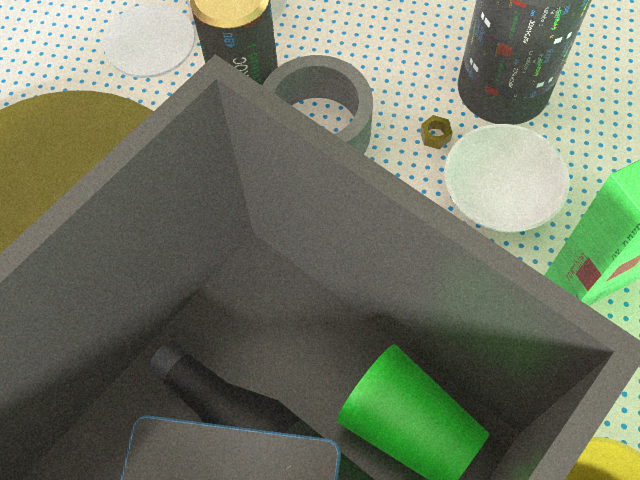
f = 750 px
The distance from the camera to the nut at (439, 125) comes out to 689 millimetres.
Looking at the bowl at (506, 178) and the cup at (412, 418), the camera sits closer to the cup.
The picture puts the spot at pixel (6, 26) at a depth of 760 millimetres.
